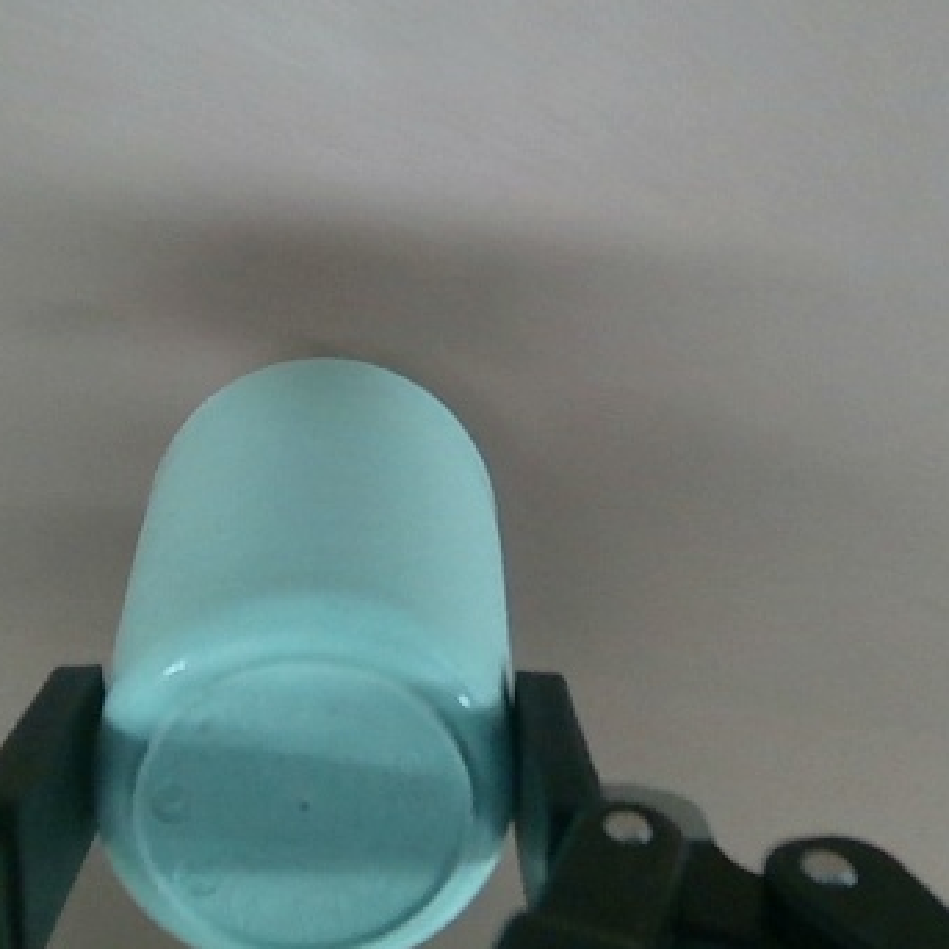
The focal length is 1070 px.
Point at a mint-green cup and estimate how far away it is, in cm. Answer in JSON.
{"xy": [302, 767], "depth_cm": 13.5}
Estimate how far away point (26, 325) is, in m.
0.26
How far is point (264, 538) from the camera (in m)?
0.15
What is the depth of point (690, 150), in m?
0.26
